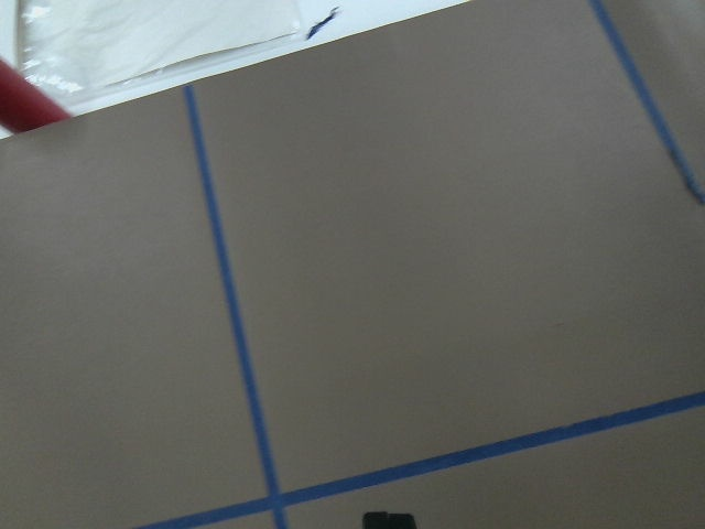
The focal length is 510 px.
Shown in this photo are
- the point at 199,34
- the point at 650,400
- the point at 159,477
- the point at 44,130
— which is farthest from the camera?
the point at 199,34

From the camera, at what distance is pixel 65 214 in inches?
19.24

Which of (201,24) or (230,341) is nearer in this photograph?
(230,341)

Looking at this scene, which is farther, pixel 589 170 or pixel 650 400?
pixel 589 170

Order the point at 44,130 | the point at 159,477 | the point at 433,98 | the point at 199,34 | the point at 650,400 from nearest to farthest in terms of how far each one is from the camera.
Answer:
the point at 650,400, the point at 159,477, the point at 433,98, the point at 44,130, the point at 199,34

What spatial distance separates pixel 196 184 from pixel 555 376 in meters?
0.35

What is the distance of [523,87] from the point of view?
464 millimetres

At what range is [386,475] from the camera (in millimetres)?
397

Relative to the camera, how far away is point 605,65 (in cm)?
46.0

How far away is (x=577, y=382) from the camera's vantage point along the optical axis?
0.40 meters

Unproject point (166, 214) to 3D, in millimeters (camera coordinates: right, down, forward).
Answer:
(-173, -49, 476)

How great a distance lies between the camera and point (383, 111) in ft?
1.56

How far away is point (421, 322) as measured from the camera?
16.64 inches

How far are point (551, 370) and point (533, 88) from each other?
250 millimetres

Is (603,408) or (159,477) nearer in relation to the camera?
(603,408)

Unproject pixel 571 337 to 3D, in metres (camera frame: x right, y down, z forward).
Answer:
(0.173, 0.056, 0.406)

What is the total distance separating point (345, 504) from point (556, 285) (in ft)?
0.79

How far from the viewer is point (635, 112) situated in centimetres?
44.6

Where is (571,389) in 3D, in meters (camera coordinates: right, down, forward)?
(0.169, 0.094, 0.396)

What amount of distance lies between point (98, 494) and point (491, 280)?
14.52 inches

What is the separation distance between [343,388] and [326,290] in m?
0.08

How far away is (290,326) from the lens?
0.43 meters

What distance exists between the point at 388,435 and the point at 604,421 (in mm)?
164
